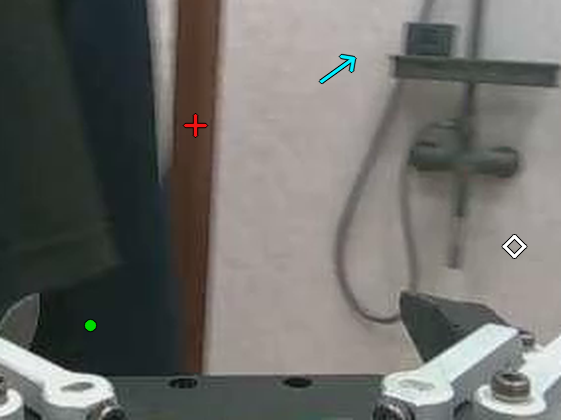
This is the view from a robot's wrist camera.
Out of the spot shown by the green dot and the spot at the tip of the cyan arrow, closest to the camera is the spot shown by the green dot.
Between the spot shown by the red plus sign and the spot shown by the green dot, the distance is 1.4 feet.
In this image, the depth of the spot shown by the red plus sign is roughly 2.5 feet.
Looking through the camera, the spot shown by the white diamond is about 5.0 feet away.
